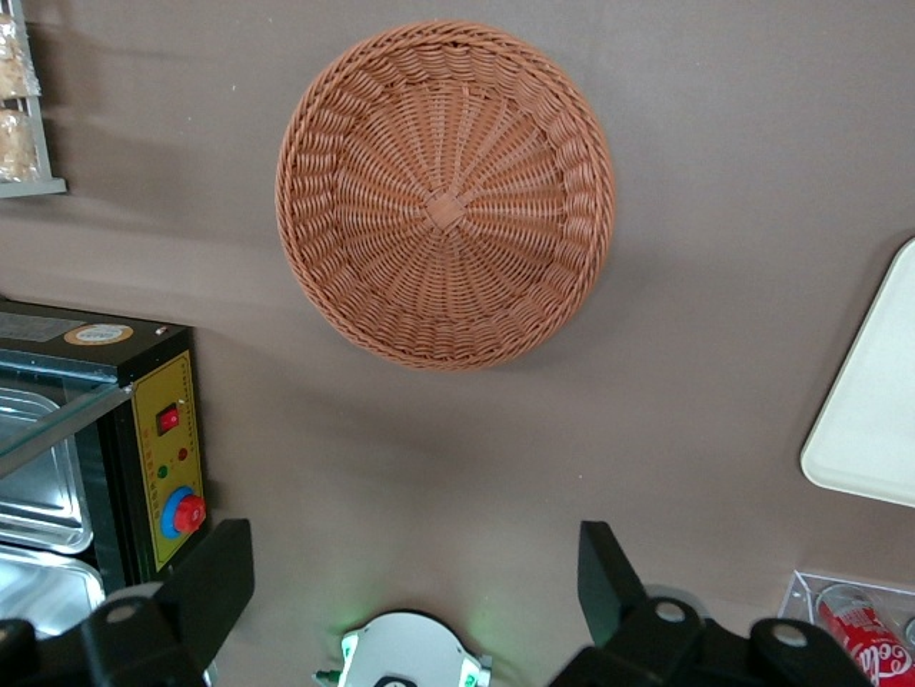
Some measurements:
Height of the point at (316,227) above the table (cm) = 2.8
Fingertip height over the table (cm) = 40.2
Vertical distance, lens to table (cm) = 53.3
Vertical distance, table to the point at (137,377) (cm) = 9.6
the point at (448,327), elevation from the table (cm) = 1.7
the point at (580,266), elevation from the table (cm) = 4.4
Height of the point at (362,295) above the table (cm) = 2.1
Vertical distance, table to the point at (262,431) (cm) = 0.0
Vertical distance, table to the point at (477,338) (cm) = 3.1
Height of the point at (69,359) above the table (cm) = 12.0
